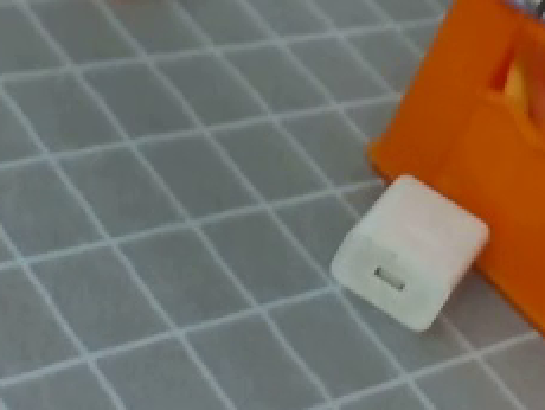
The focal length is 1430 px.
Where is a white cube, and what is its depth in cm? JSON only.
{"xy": [415, 242], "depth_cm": 56.5}
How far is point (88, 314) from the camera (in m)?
0.52
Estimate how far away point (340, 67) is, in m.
0.67
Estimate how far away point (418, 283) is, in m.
0.56
